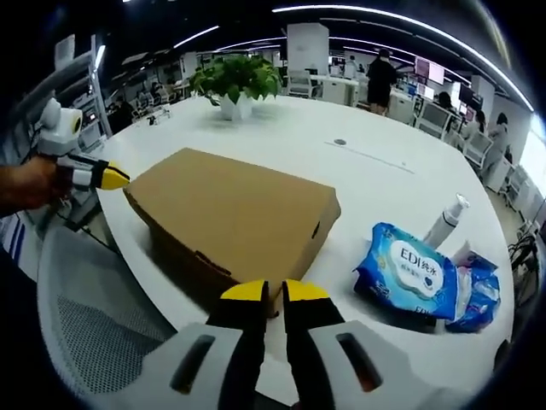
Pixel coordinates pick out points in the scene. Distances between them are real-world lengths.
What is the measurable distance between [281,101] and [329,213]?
97.8 centimetres

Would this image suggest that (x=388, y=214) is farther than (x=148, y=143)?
No

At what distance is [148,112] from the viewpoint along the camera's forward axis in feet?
13.687

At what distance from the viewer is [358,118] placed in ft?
2.369

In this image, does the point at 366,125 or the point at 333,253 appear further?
the point at 366,125

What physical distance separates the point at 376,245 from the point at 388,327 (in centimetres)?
11.7

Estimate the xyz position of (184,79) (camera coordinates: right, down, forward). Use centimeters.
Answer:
(-311.7, -430.0, 462.6)

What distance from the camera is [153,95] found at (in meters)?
4.233

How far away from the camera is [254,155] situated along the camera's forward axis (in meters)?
0.462

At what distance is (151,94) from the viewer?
4189 millimetres

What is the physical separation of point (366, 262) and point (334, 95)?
317.6cm

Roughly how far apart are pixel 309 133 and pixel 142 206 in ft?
1.726

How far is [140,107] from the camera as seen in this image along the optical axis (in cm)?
412.0

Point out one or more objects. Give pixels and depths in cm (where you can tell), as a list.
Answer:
- potted plant [235,81]: 55.0 cm
- grey mesh chair [94,333]
- white pump bottle [448,218]

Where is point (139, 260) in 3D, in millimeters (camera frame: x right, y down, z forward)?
(-235, 102, 237)

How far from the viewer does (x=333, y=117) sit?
710 millimetres

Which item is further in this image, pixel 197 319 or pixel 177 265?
pixel 177 265

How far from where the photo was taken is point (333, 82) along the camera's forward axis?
7.920ft
